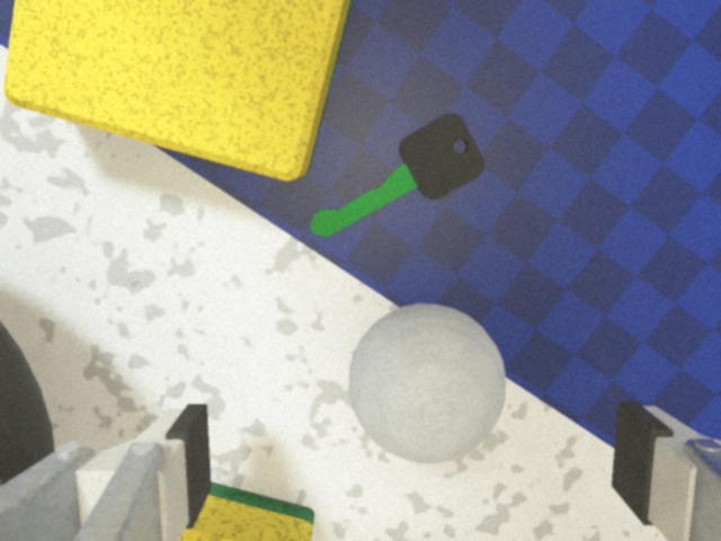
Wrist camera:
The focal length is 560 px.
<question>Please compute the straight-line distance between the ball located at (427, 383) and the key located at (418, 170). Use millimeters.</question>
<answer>62</answer>
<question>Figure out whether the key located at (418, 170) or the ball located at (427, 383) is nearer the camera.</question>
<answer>ball</answer>
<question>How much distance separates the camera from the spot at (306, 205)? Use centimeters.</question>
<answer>16.5</answer>
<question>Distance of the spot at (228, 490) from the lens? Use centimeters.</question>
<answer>18.0</answer>
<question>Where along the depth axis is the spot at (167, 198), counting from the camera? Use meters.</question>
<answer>0.164</answer>
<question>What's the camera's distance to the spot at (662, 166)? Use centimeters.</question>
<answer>16.3</answer>
